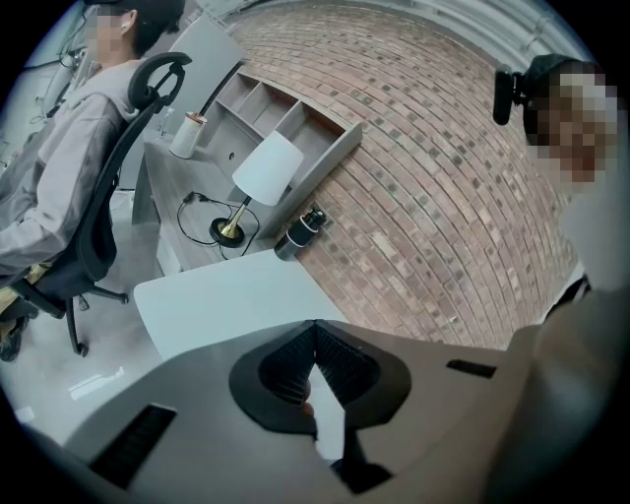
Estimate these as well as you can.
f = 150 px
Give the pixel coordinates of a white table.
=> 221,305
